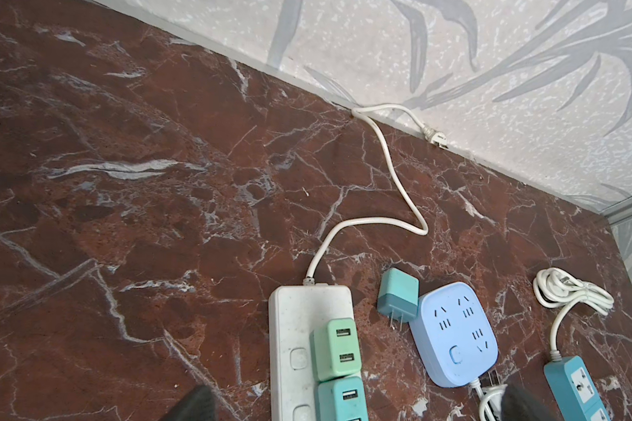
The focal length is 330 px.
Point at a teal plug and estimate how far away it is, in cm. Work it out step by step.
Location: (397, 304)
Endpoints: (379, 291), (418, 299)
Size in pixels = √((418 − 379)² + (299 − 291)²) = 40 px
Real size ≈ 4.6 cm
Depth = focal length × real size / size in pixels = 330 × 4.6 / 40 = 37.9 cm
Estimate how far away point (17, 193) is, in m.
0.269
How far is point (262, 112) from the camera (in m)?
0.420
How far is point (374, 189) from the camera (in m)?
0.456
